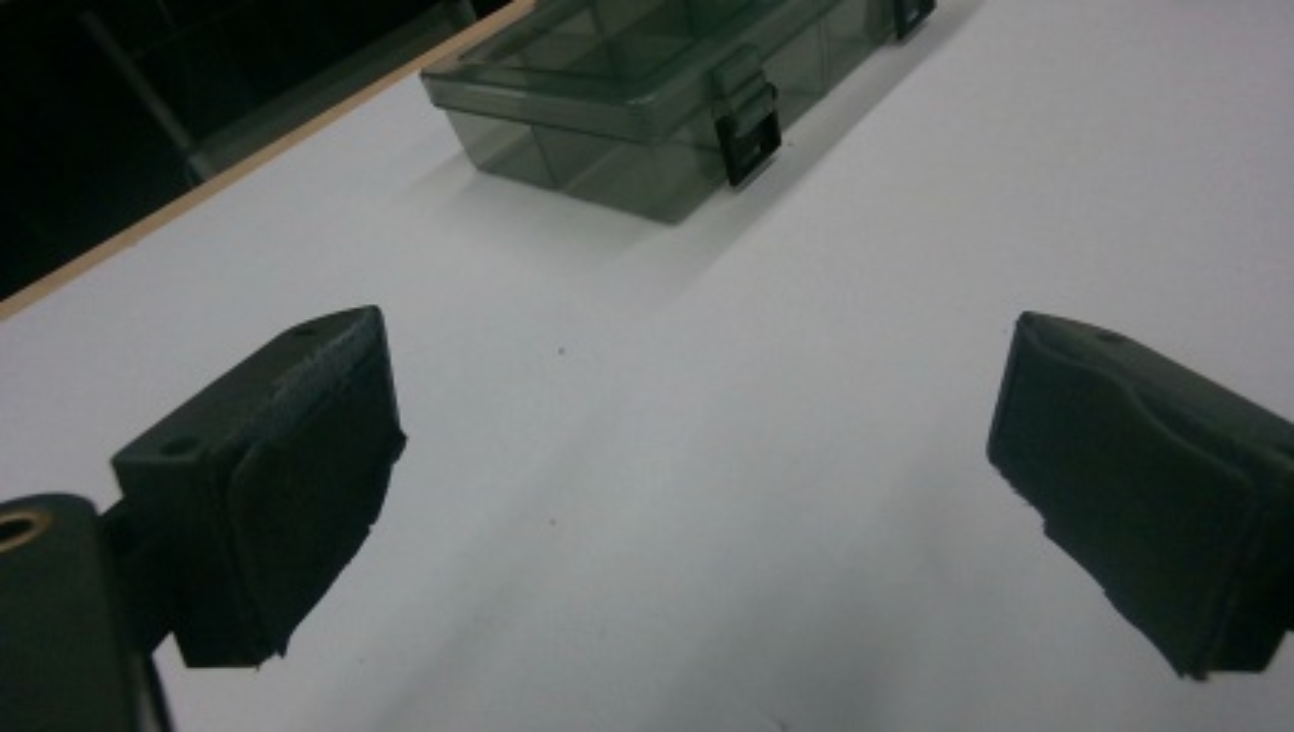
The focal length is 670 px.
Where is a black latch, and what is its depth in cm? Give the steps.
Position in the image: (749, 129)
Endpoints: (740, 50), (752, 175)
Apparent span = sqrt((752 - 740)**2 + (175 - 50)**2) = 126 px
Actual span ~ 4.1 cm
Distance from the camera = focal length * actual span / apparent span = 670 * 4.1 / 126 = 21.8 cm
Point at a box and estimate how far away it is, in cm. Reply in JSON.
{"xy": [621, 102], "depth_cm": 20.2}
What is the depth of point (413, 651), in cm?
14.2
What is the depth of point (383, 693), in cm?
13.7
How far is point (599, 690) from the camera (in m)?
0.13
